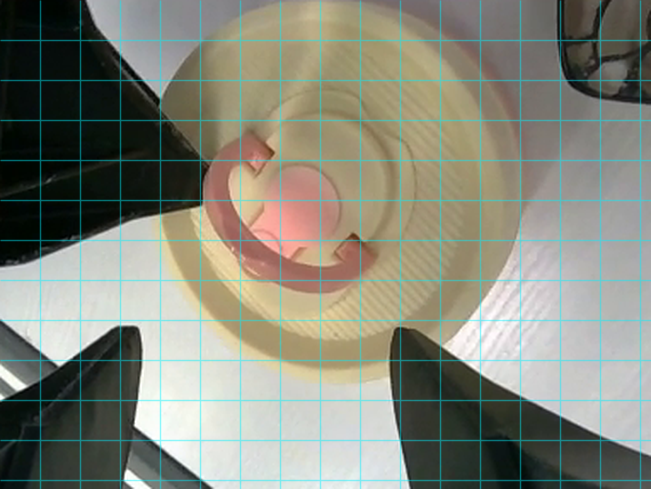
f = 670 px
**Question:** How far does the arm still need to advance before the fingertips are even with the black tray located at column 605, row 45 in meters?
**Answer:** 0.09

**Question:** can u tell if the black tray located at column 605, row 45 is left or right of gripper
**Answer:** right

